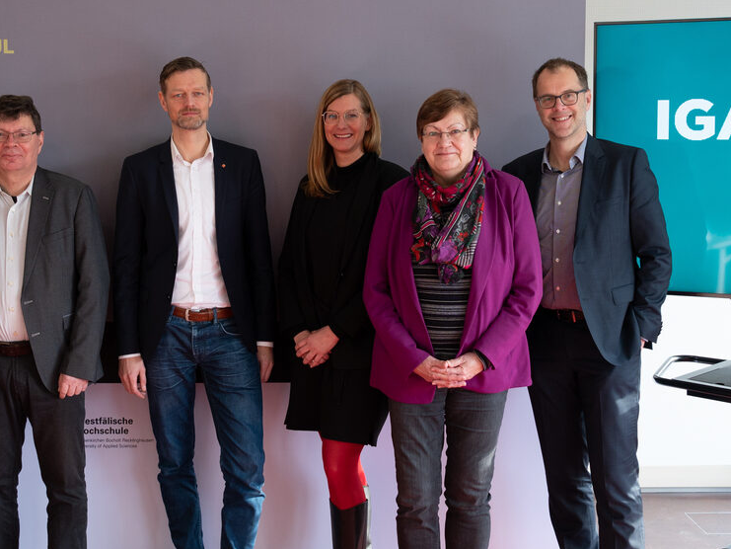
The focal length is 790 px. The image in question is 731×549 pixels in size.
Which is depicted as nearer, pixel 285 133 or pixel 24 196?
pixel 24 196

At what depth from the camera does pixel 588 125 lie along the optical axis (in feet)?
14.8

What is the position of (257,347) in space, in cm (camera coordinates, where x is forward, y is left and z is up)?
(300, 41, -28)

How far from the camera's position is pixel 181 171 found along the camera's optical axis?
9.66 ft

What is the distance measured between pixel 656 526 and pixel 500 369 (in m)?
2.16

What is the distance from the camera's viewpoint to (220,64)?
3251mm

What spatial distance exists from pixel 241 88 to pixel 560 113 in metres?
1.30

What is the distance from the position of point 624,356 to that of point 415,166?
992 millimetres

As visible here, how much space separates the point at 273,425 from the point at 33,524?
1.12m

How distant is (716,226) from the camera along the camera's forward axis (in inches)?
126

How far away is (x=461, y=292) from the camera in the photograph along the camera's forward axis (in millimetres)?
2550

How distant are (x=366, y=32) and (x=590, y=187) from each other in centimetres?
115

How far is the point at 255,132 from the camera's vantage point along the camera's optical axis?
3.28m

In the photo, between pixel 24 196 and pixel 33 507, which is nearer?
pixel 24 196

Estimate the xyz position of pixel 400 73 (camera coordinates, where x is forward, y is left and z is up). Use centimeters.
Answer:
(333, -14, 84)

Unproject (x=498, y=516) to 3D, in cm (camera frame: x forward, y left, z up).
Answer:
(348, -57, -105)

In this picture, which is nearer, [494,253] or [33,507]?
[494,253]

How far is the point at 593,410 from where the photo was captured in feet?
9.43

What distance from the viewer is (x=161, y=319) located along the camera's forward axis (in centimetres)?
286

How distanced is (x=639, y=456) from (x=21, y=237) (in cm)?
358

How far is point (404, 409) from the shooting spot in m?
2.62
